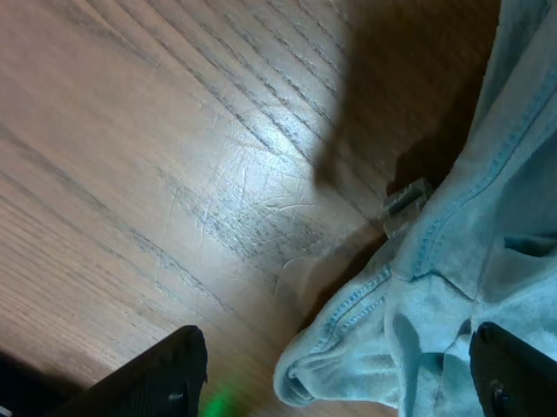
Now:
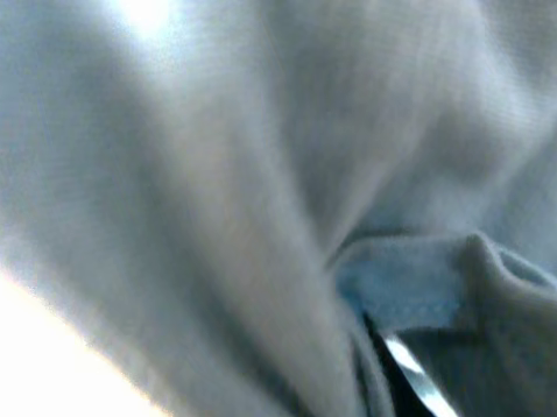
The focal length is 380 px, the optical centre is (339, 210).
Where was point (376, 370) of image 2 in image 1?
on the gripper
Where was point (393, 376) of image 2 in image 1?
on the gripper
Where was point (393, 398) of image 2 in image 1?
on the gripper
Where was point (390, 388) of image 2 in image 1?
on the gripper
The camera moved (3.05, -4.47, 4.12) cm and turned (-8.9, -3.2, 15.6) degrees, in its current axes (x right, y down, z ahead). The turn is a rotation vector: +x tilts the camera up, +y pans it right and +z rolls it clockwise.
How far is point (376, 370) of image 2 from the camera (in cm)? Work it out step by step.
Same point in image 1: it moves with the camera, so can't triangulate
Depth by eye ≈ 6.8 cm
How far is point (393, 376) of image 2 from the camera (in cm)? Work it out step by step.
Same point in image 1: it moves with the camera, so can't triangulate
Depth by eye ≈ 6.6 cm
